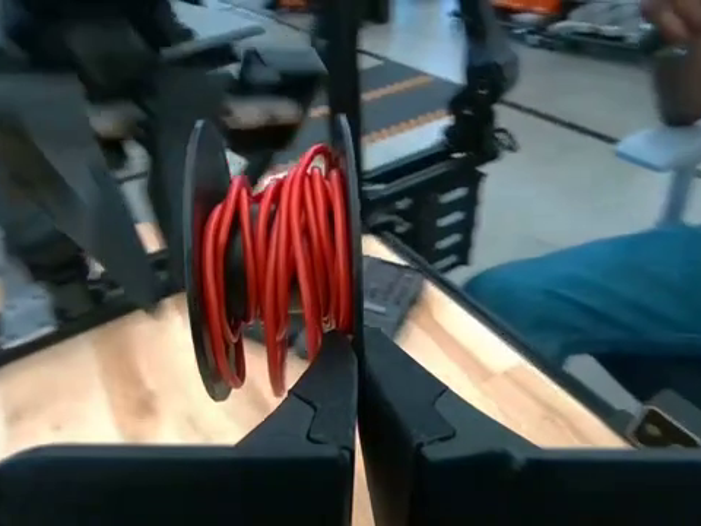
Q: Point (412, 368) — depth, in meters? Round it. Return JSON.
A: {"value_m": 0.08}
Q: How far does point (278, 250) lie from the point of view of this shot, in meters? Round it. Return JSON.
A: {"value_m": 0.11}
Q: Tell me whether point (193, 379) is closer to the camera than point (416, 373). Return JSON.
A: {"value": false}
Q: Which of point (539, 484) and point (105, 330) is at the greater distance from the camera? Return JSON.
A: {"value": "point (105, 330)"}
